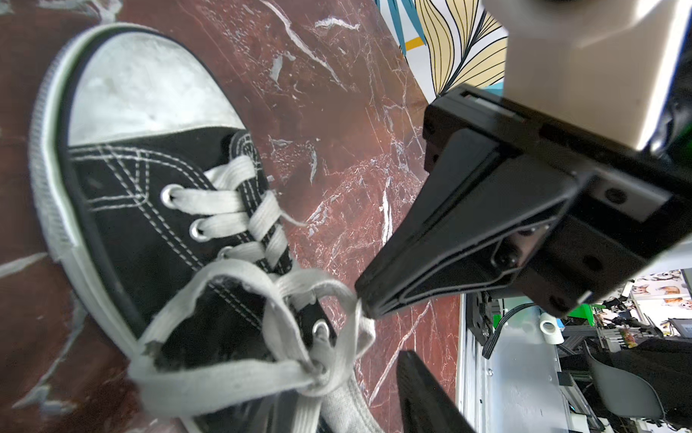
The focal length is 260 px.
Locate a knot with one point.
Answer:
(318, 374)

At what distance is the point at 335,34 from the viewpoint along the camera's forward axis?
0.323m

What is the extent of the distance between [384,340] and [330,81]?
0.256 m

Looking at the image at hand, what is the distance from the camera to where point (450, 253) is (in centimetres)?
9.4

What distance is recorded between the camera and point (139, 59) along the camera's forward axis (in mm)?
103

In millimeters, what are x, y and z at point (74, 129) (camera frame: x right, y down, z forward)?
(-99, -30, 89)

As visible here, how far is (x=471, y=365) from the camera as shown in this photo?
343mm

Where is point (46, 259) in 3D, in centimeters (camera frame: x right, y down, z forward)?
(-11.7, 1.6, 9.6)

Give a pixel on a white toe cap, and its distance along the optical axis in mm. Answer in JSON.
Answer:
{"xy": [140, 84], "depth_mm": 101}

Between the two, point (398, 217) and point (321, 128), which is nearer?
point (321, 128)

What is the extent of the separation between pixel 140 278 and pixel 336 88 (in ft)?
0.853

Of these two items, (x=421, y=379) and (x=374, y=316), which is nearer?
(x=421, y=379)

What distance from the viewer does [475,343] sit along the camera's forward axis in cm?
37.1

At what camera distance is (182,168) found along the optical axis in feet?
0.347

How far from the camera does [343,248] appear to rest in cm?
22.5

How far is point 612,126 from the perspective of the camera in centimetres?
9.2

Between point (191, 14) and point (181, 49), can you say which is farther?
point (191, 14)

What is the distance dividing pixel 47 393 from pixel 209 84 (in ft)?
0.434

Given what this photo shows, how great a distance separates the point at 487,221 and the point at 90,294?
0.478 ft
